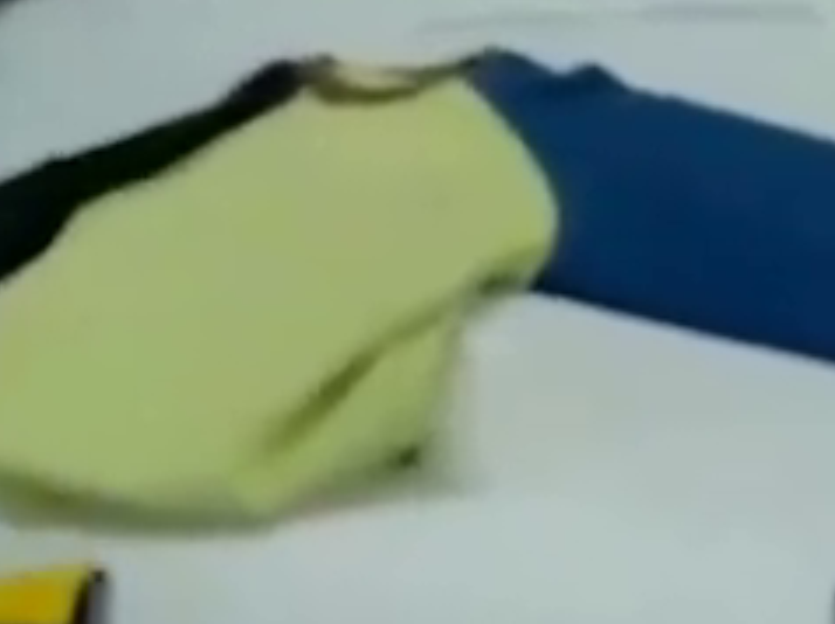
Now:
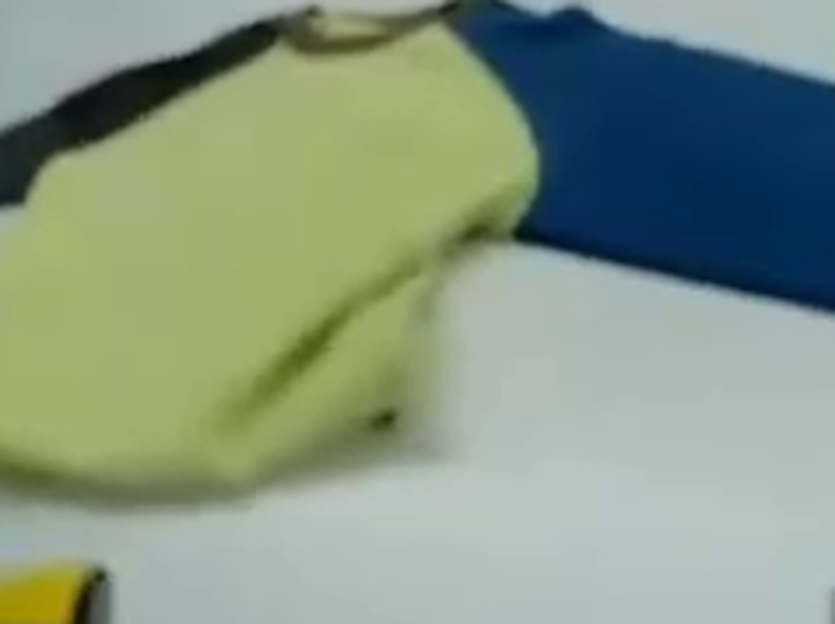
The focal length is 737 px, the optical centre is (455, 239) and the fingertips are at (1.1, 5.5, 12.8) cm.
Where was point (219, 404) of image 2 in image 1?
[248, 438]
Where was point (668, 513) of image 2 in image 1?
[676, 546]
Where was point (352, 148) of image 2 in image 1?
[377, 200]
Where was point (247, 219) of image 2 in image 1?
[274, 265]
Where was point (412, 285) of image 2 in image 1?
[434, 332]
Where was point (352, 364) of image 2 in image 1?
[376, 404]
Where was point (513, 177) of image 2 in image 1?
[534, 231]
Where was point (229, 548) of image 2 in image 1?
[251, 573]
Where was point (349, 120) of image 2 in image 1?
[373, 173]
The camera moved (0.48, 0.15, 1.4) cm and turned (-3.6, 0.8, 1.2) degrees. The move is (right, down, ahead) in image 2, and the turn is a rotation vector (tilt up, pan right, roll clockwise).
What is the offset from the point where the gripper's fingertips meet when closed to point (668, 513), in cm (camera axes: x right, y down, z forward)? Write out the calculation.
Match in image 1: (676, 546)
Lens distortion: too large to triangulate
Estimated depth: about 18.5 cm
Right of the camera: about 5.8 cm
Down from the camera: about 7.5 cm
From the fingertips = (right, down, depth) - fingertips = (5.8, 7.5, 18.5) - (1.1, 5.5, 12.8) = (4.7, 2.0, 5.7) cm
Between the fingers? no
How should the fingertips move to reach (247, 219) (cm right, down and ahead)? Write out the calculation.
Match in image 1: (274, 265)
Lens distortion: too large to triangulate
Estimated depth: about 32.3 cm
Right of the camera: about -9.4 cm
Down from the camera: about -0.9 cm
From the fingertips = (right, down, depth) - fingertips = (-9.4, -0.9, 32.3) - (1.1, 5.5, 12.8) = (-10.5, -6.4, 19.5) cm
Between the fingers? no
